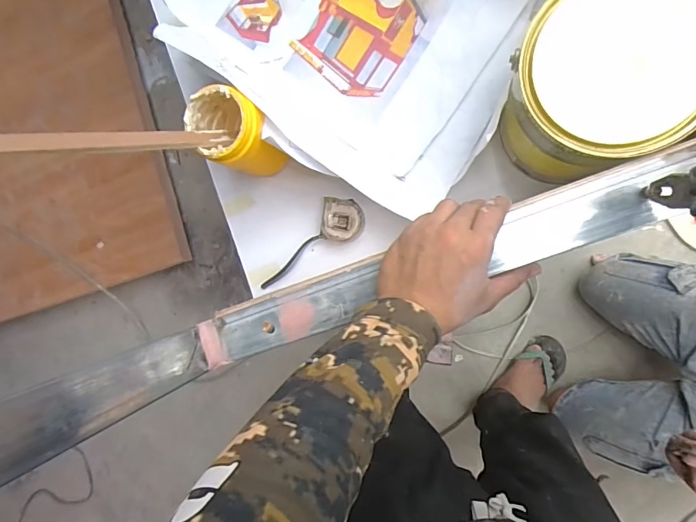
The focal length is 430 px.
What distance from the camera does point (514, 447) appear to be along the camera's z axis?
697mm

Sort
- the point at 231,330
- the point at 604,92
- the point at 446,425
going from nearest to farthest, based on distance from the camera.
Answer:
the point at 231,330 → the point at 604,92 → the point at 446,425

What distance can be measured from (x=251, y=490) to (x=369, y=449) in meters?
0.09

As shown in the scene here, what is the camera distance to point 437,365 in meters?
1.18

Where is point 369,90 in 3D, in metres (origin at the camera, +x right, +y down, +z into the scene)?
(0.028, -0.225, 0.564)

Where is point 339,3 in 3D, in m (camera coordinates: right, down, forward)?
(-0.011, -0.337, 0.561)

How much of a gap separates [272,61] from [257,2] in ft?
0.28

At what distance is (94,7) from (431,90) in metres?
1.25

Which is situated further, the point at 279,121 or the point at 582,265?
the point at 582,265

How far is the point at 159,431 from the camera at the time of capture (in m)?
1.46

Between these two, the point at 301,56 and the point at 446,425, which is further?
the point at 446,425

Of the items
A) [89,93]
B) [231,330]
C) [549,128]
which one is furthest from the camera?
[89,93]

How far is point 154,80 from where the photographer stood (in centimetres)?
132.9

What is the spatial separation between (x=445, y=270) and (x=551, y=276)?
870 millimetres

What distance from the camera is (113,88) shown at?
1426 millimetres

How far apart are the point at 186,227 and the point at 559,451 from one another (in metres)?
1.09

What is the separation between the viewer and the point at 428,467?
0.56 m

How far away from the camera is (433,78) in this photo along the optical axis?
21.66 inches

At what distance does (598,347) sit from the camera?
3.559 ft

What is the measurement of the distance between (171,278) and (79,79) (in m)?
0.69

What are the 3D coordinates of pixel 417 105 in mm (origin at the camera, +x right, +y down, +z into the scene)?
(91, -201, 555)

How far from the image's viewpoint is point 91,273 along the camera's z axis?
1164 millimetres

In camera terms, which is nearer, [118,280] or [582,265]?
[582,265]
